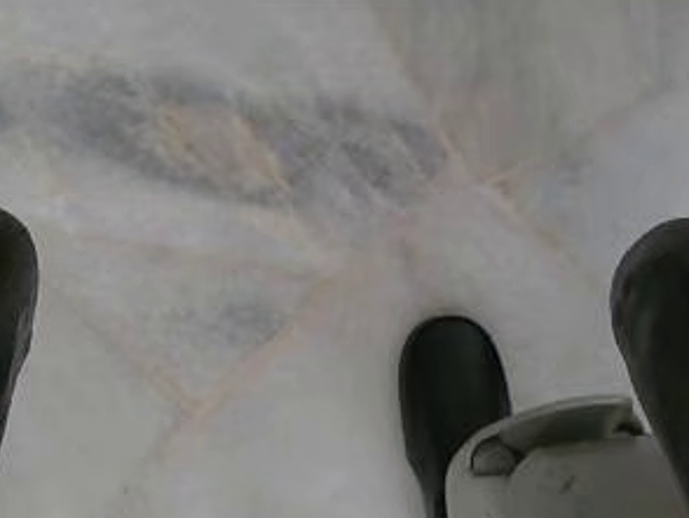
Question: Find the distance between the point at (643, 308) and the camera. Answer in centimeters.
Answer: 10.0 cm

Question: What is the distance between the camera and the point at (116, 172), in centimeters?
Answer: 64.7 cm

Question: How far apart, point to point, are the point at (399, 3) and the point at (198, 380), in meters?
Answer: 0.295 m

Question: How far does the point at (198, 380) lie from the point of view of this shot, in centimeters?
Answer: 64.3 cm

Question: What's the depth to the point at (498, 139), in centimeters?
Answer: 65.5 cm

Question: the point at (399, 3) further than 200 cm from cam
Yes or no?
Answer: No

